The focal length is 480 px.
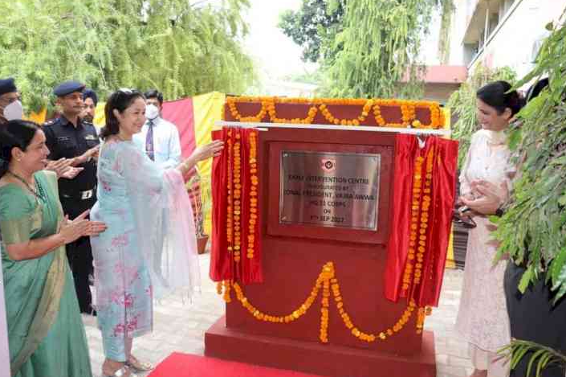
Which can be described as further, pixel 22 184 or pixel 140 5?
pixel 140 5

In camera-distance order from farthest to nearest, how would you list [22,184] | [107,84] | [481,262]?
1. [107,84]
2. [481,262]
3. [22,184]

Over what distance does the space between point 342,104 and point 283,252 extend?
980mm

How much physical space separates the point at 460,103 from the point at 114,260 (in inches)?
207

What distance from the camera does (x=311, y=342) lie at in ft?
9.91

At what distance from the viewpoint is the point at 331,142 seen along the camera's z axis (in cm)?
279

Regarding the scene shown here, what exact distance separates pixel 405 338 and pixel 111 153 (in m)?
2.01

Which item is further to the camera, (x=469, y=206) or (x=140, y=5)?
(x=140, y=5)

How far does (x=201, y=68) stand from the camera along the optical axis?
9.43 metres

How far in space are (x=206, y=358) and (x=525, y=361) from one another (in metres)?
1.99

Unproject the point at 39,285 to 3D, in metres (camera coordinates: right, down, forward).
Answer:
(-1.11, 0.44, 2.18)

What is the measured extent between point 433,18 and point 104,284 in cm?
690

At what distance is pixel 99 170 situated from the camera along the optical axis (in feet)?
8.76

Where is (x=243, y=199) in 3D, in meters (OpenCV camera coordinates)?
(-0.24, 0.07, 2.89)

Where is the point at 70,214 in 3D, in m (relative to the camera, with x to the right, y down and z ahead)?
(-1.67, 0.20, 3.74)

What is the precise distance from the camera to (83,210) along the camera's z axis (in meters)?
3.78

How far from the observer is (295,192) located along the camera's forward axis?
292 cm

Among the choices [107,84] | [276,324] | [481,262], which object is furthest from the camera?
[107,84]

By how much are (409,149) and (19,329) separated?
2.09 m

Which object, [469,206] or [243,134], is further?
[243,134]

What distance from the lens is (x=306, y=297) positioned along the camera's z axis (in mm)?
3001

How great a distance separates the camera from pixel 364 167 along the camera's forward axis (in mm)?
2777

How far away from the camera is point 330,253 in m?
2.92
